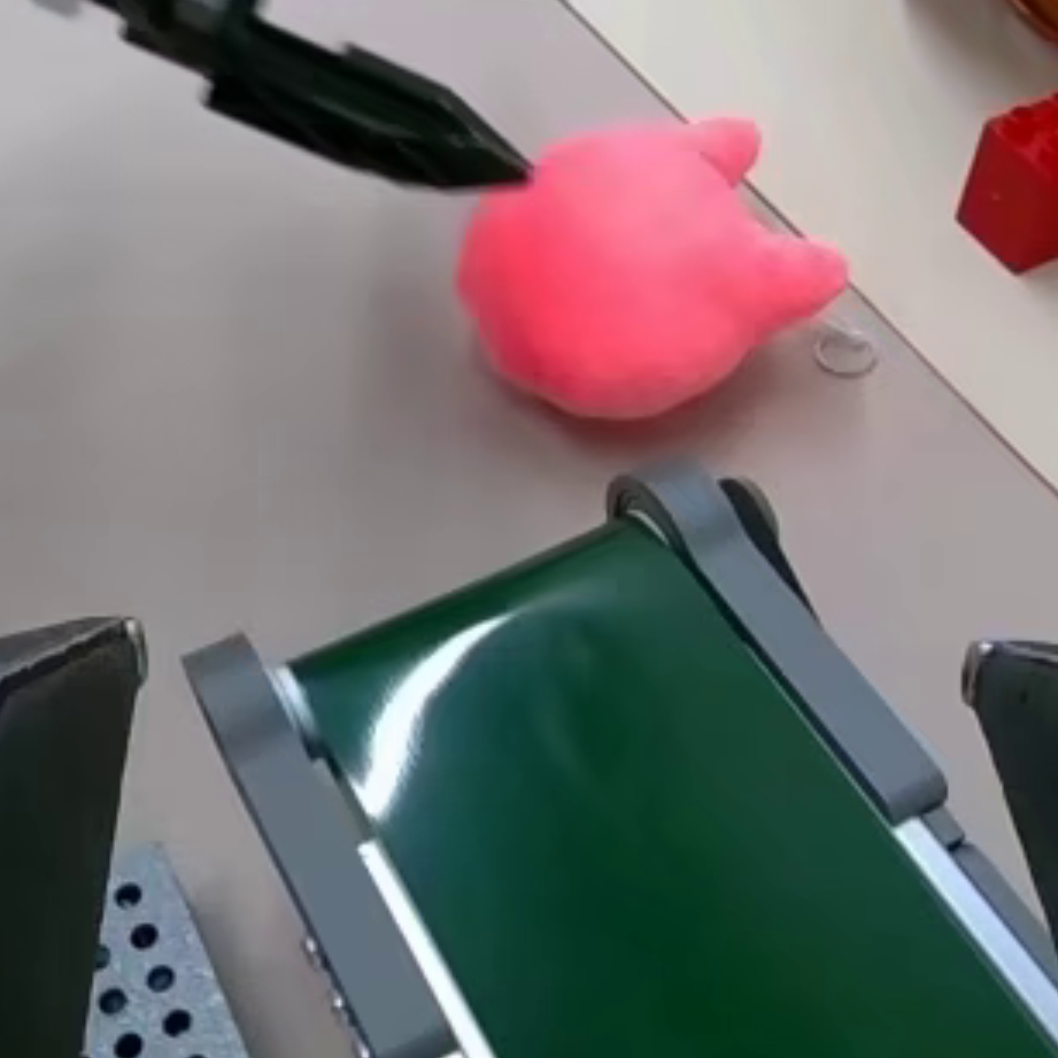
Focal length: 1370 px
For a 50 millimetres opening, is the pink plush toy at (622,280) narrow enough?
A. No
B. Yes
A. No
